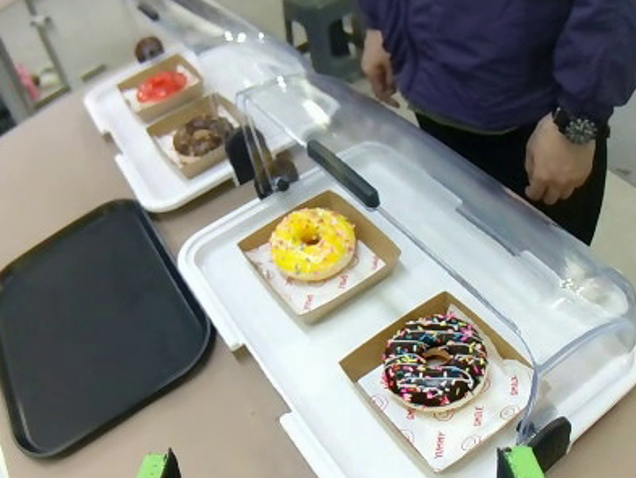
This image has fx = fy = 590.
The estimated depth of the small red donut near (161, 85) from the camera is 97.9 centimeters.
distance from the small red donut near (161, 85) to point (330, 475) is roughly 75.6 centimeters
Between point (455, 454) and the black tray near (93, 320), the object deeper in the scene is the black tray near (93, 320).
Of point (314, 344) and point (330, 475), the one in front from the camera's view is point (330, 475).
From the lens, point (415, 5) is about 67.7 centimeters away.
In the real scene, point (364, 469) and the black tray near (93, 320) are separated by 38.6 centimeters, point to point.
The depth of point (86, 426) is 56.7 centimeters.
